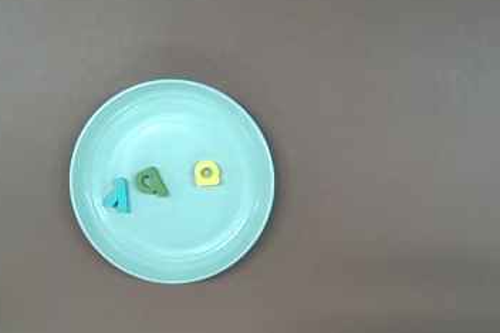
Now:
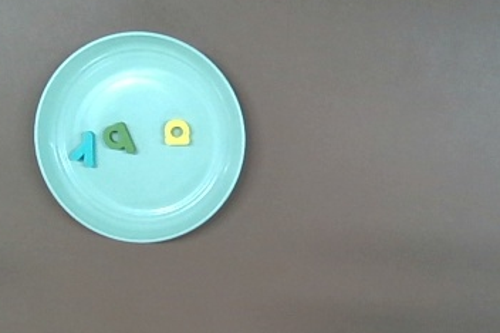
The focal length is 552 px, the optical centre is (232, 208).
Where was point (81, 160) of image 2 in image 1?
[115, 206]
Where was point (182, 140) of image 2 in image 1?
[212, 180]
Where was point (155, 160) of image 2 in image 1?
[187, 201]
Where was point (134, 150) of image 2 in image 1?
[166, 193]
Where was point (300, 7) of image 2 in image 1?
[319, 44]
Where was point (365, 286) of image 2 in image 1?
[403, 313]
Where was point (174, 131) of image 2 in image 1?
[203, 172]
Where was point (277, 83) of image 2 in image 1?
[302, 118]
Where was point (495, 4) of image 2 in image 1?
out of view
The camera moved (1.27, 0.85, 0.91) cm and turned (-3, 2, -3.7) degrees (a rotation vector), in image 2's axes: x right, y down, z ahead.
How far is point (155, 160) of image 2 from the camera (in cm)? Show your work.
Match in image 1: (187, 201)
Lens distortion: small
Corrected for the turn = (187, 201) rotated by (3, -2, 3.7) degrees = (169, 168)
Disparity in x = 169 − 155 = 14 px
Pixels from centre = 169 − 232 = -63 px
Depth = (focal length × move right − pixels from centre × move ahead) ÷ disparity = (552 × 1.27 − (-63) × 0.91) ÷ 14 = (701.04 − (-57.33)) ÷ 14 = 758.37 ÷ 14 = 54.2 cm
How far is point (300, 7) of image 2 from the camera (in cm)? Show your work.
Match in image 1: (319, 44)
Lens distortion: small
Corrected for the turn = (319, 44) rotated by (3, -2, 3.7) degrees = (312, 18)
Disparity in x = 312 − 300 = 12 px
Pixels from centre = 312 − 232 = 80 px
Depth = (focal length × move right − pixels from centre × move ahead) ÷ disparity = (552 × 1.27 − 80 × 0.91) ÷ 12 = (701.04 − 72.8) ÷ 12 = 628.24 ÷ 12 = 52.4 cm
